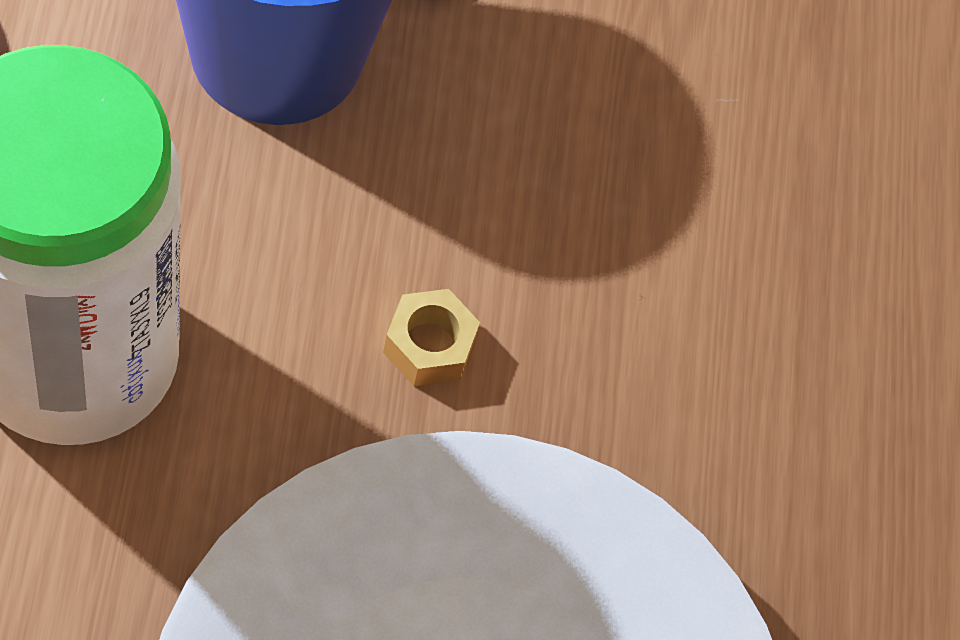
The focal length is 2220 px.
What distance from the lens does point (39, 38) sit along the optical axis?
2.403ft

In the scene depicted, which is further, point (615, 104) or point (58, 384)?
point (615, 104)

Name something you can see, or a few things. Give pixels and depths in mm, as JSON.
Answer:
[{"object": "nut", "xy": [440, 315], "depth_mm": 698}]

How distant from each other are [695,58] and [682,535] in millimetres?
184

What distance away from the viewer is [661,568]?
0.662m

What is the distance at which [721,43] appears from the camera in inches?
30.15

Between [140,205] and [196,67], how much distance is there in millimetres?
167

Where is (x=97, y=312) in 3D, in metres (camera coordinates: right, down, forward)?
(-0.101, -0.002, 0.590)

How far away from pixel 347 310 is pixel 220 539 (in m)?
0.096

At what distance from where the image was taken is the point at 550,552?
66.7 cm

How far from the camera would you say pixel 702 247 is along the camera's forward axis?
2.394ft

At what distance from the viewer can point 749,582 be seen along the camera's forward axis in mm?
680

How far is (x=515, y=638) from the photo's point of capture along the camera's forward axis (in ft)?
2.162

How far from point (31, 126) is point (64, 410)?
10.6 cm

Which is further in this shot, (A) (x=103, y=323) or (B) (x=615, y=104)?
(B) (x=615, y=104)

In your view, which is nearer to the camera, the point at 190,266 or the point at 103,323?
the point at 103,323

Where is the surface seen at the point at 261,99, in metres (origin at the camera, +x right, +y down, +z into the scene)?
(-0.070, -0.070, 0.711)

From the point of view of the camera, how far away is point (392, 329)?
27.06 inches
